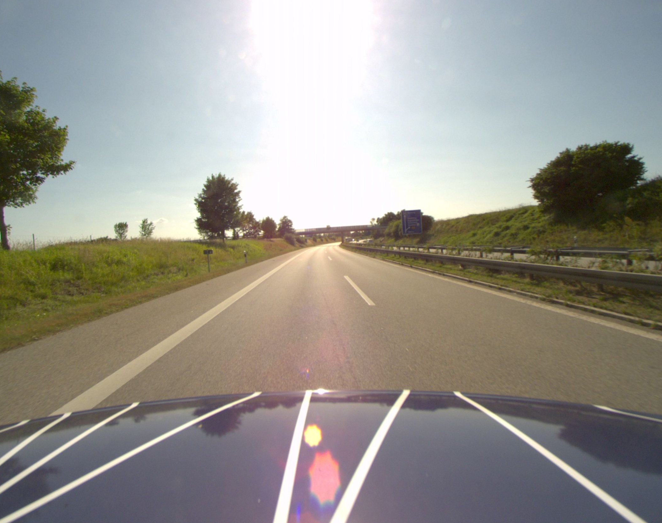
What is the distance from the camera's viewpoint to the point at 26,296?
27.9ft

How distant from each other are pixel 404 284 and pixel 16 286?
1326cm

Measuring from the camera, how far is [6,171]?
10.2 meters

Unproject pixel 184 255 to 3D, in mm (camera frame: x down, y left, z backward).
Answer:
(-468, 10868, -20347)

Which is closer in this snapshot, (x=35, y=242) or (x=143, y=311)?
(x=143, y=311)

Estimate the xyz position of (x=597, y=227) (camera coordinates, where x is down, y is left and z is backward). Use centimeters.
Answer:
(-304, -2282, -2684)

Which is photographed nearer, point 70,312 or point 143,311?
point 143,311

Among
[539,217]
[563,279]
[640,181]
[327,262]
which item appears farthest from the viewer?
[539,217]

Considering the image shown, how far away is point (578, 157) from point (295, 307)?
34.5m

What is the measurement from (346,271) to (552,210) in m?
28.8

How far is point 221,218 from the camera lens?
39.2m

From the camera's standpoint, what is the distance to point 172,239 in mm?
24959

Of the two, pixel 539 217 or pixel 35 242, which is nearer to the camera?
pixel 35 242

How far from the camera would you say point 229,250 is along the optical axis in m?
32.3

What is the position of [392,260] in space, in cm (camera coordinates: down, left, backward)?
(-7, -434, -2155)

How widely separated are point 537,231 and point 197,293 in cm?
3558

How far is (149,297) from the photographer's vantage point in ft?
28.3

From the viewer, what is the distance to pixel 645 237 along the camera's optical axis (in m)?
22.3

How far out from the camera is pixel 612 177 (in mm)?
27569

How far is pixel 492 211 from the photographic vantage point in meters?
48.6

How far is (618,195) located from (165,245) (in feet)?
124

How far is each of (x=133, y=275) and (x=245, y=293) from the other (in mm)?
8048

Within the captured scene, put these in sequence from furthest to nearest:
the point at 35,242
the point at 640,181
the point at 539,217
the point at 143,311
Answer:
the point at 539,217 → the point at 640,181 → the point at 35,242 → the point at 143,311
